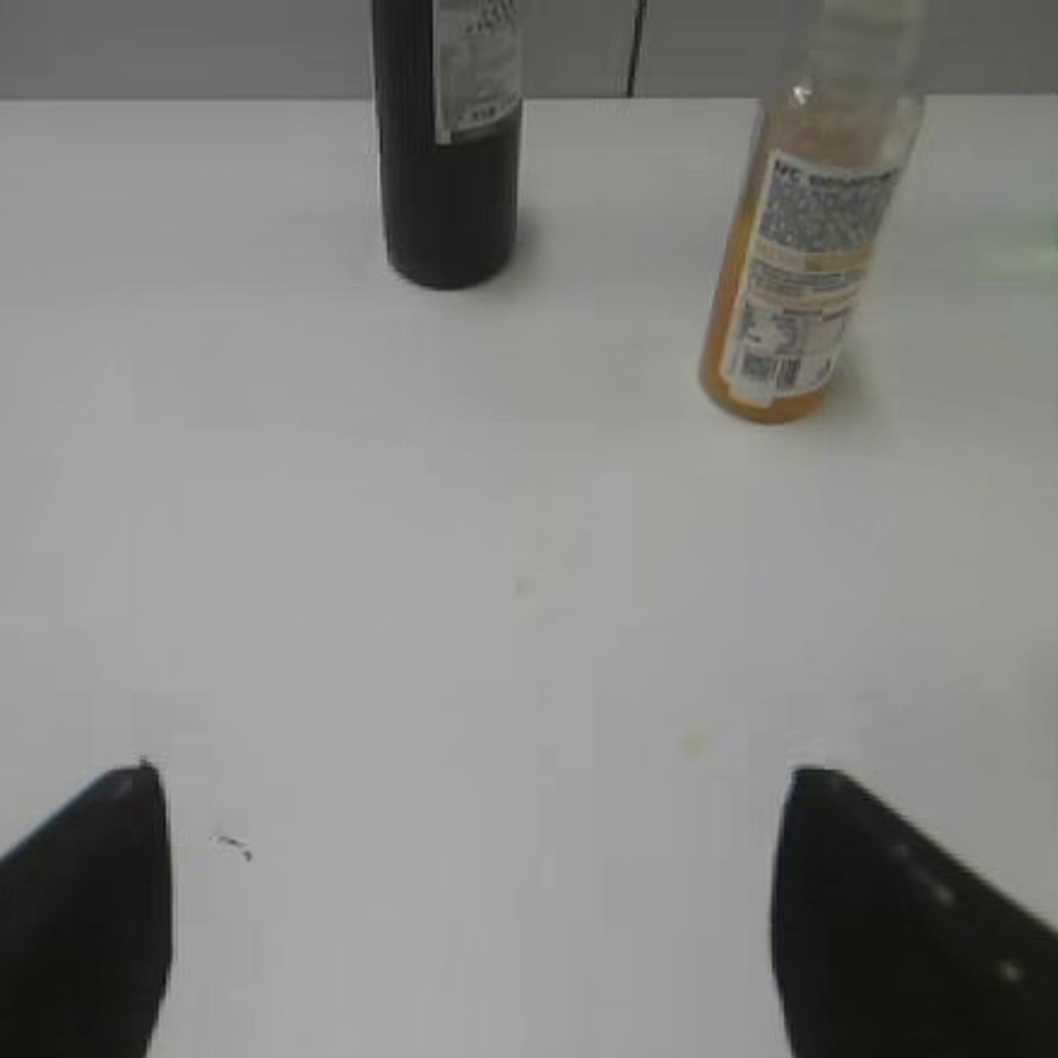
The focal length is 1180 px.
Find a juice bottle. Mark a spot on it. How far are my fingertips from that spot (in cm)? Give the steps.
Where the fingertips would meet: at (468, 858), depth ≈ 12.0 cm
Juice bottle: at (837, 133), depth ≈ 36.5 cm
Ahead = object depth - fingertip depth = 36.5 - 12.0 = 24.5 cm
Right of the fingertips ≈ 11.8 cm
Down from the fingertips ≈ -15.7 cm
Distance = √(ahead² + right² + down²) = √(24.5² + 11.8² + (-15.7)²) = 31.4 cm
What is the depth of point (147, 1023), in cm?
11.4
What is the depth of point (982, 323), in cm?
50.3
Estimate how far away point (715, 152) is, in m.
0.580
